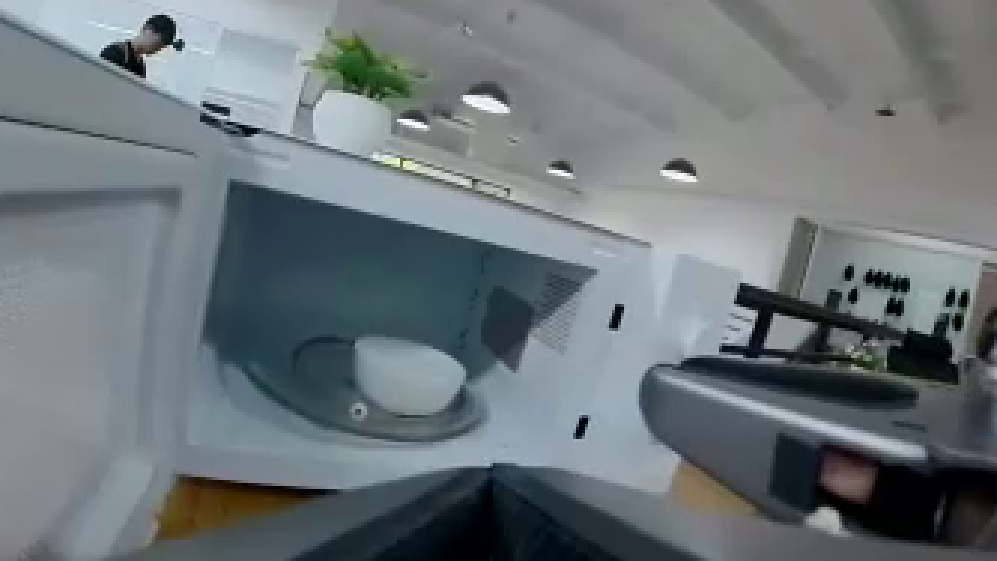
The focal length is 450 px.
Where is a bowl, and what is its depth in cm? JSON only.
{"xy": [410, 377], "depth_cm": 35.6}
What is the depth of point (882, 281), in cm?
558.2
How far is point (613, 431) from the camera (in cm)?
37.1
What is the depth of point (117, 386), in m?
0.17
